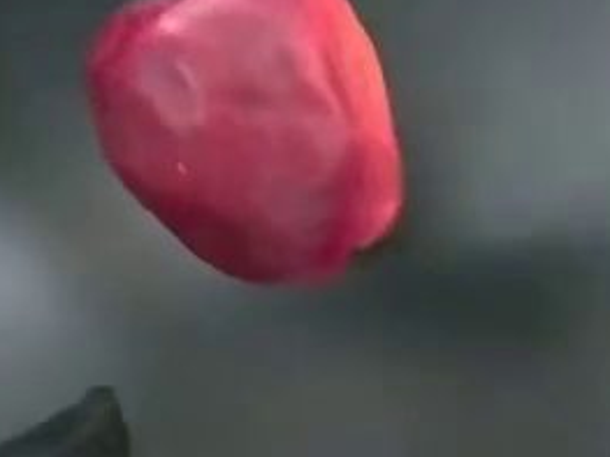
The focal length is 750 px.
what is distance of the spot at pixel (608,105) to the camera
I need it in centimetres. Roughly is fine. 21 centimeters.
How distant is the spot at pixel (179,316) from the spot at pixel (407,107) in centimetres? Roughly is fine. 9 centimeters.
Give me the range from the camera to the spot at pixel (140,168). I need it in centimetres. Roughly is fine. 17 centimeters.
